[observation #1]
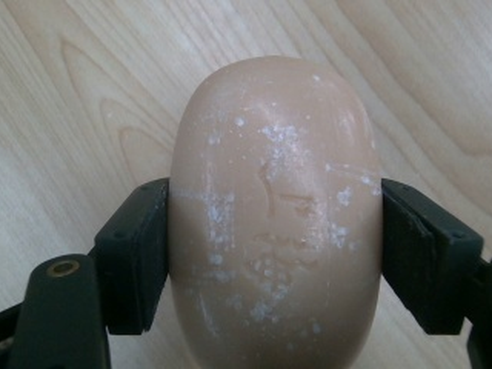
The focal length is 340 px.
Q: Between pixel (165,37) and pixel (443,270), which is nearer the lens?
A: Pixel (443,270)
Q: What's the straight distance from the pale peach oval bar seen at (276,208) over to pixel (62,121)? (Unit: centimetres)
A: 11.4 centimeters
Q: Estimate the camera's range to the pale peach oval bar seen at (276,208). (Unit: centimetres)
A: 7.0 centimeters
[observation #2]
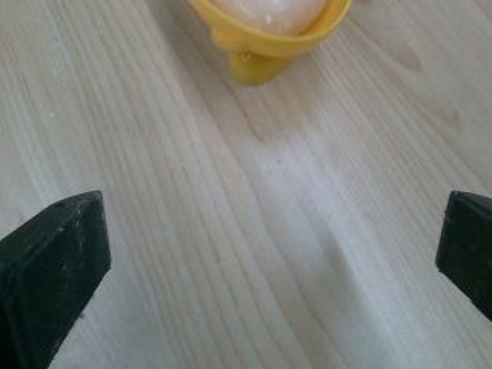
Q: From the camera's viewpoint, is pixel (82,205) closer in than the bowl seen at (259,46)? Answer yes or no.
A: Yes
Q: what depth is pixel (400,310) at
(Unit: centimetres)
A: 15.2 centimeters
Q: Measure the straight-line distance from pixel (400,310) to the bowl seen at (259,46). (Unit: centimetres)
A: 13.2 centimeters
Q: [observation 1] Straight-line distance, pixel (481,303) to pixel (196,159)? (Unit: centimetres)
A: 6.5 centimeters
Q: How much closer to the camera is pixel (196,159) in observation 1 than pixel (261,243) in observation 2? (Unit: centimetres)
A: 8.5 centimeters
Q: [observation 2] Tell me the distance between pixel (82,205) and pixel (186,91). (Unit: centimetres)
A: 11.6 centimeters
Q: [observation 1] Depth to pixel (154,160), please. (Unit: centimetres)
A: 14.1 centimeters
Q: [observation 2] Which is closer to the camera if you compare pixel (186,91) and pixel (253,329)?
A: Pixel (253,329)
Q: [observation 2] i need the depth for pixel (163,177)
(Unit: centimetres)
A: 17.1 centimeters
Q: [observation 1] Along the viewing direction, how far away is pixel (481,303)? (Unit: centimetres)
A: 6.5 centimeters
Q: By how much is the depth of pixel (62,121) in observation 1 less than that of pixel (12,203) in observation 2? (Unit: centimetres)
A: 3.0 centimeters
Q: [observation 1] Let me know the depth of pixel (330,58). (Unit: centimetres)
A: 14.9 centimeters
